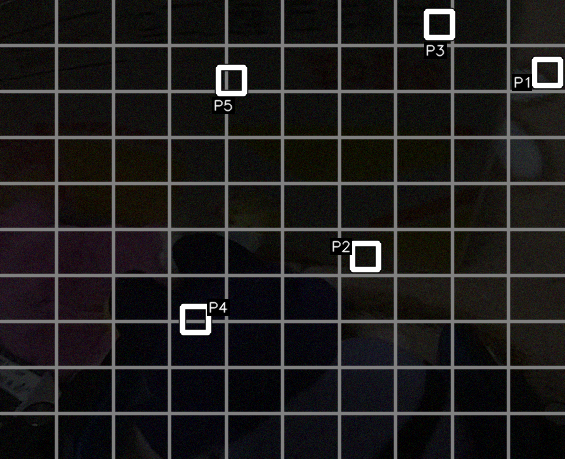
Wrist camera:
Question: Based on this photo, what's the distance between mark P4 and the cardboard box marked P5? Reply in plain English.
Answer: They're about 4.9 cm apart.

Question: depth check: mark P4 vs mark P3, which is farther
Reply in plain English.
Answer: It would be mark P4.

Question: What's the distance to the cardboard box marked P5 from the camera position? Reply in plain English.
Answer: Approximately 8.2 cm.

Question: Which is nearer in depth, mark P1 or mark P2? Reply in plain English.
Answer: Mark P2 is nearer.

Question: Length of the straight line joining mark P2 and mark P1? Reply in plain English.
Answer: Looks like 13.4 cm.

